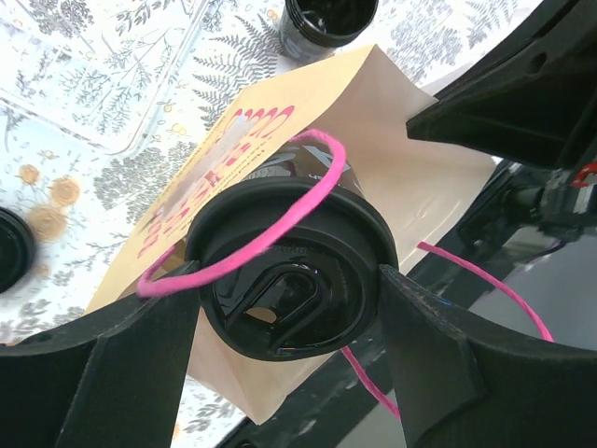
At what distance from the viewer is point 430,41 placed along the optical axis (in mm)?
503

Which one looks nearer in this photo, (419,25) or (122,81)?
(122,81)

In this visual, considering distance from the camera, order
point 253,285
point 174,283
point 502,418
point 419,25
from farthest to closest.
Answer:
point 419,25, point 253,285, point 174,283, point 502,418

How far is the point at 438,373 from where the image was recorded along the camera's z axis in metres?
0.09

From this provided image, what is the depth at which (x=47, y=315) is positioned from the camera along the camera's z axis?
405 millimetres

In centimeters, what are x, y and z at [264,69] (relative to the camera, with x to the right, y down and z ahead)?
(-3.3, -19.4, 44.7)

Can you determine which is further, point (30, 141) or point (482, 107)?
point (30, 141)

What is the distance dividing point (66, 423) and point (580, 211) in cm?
51.6

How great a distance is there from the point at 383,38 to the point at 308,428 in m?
0.54

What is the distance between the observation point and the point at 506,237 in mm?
553

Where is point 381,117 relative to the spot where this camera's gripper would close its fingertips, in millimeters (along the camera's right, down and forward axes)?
(56, -84, 69)

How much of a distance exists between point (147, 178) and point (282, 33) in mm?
227

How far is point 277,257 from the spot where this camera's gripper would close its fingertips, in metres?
0.02

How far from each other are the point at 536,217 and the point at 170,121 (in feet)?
1.60

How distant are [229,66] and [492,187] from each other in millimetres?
411

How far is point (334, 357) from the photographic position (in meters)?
0.50

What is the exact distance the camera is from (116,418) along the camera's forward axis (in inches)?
3.05

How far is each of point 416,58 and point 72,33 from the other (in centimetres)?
42.4

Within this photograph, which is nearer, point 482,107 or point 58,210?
point 482,107

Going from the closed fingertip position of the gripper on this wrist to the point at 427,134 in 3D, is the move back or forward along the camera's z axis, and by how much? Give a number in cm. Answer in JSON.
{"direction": "forward", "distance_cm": 6.2}

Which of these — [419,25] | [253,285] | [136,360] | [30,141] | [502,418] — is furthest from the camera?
[419,25]

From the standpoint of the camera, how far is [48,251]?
0.40 m

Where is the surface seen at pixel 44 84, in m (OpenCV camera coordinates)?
(-0.266, -0.154, 0.389)

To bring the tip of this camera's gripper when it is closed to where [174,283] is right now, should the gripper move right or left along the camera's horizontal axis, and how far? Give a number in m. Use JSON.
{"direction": "left", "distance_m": 0.035}

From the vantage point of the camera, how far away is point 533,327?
0.58 m

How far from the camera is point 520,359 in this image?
55mm

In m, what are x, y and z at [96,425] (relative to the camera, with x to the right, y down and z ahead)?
(-0.038, 0.039, 0.071)
